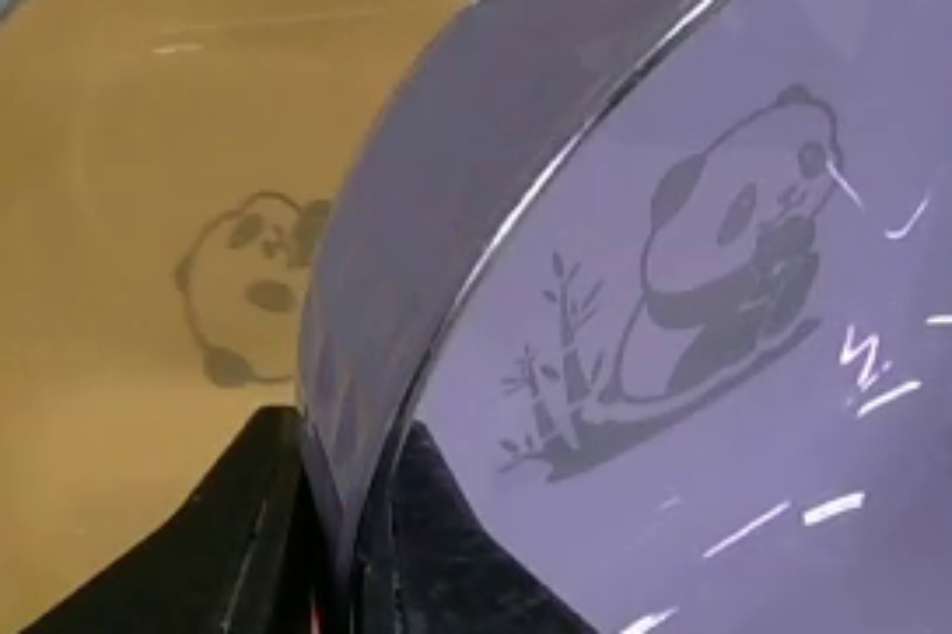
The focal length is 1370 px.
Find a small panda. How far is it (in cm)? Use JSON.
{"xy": [239, 278], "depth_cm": 23.7}
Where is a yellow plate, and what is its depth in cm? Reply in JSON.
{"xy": [141, 138], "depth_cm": 22.3}
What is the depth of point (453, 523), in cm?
10.8
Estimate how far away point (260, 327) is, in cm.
24.1
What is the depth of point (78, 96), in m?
0.216
